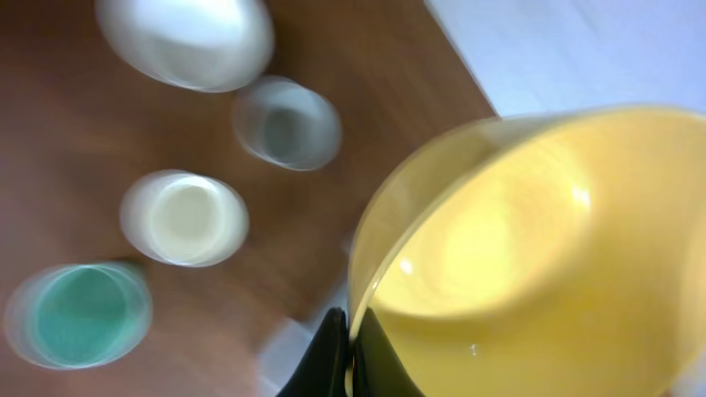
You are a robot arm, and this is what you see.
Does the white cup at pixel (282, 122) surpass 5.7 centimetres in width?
Yes

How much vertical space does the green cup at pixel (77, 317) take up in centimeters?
8.2

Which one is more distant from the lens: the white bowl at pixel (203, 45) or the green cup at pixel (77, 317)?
white bowl

